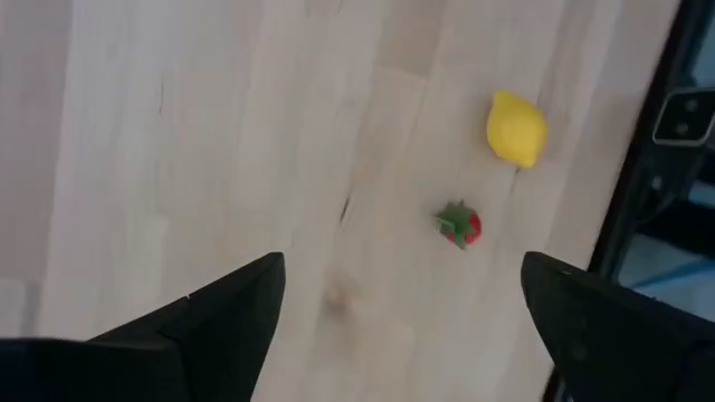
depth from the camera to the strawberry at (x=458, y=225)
~12.2 in
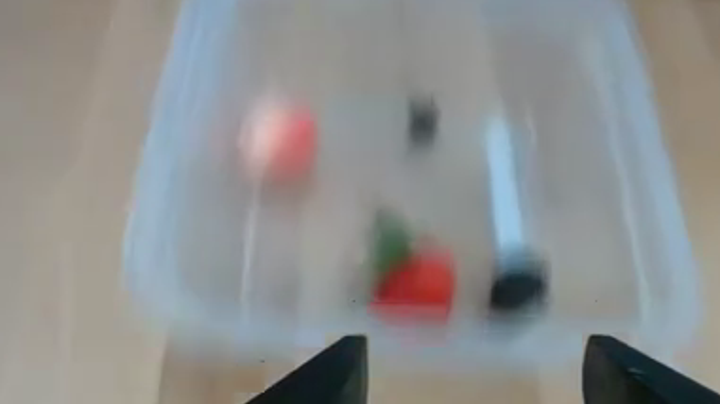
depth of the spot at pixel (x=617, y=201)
~11.1 in
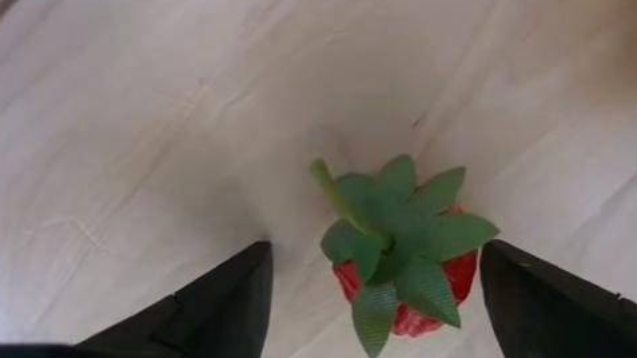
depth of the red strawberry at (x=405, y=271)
~3.7 in
